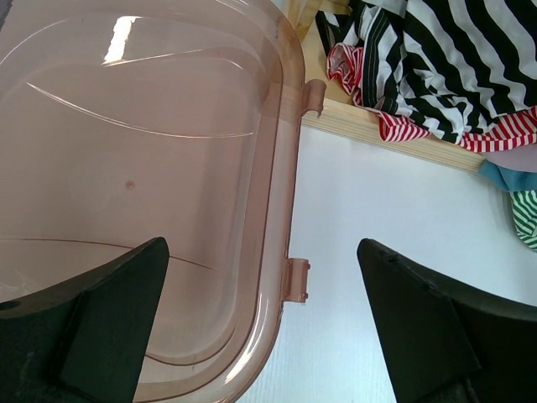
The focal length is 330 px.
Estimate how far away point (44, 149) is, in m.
0.354
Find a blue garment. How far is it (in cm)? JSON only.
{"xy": [508, 180], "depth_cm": 44.5}
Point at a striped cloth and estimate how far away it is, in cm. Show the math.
Location: (523, 201)
Endpoints: (523, 191), (523, 242)
Size in the image = 242 - 191 = 51 px
Real size ≈ 7.4 cm
Depth = focal length × real size / size in the image = 330 × 7.4 / 51 = 47.9 cm
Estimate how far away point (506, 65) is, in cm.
37.3
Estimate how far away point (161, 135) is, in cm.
38.9
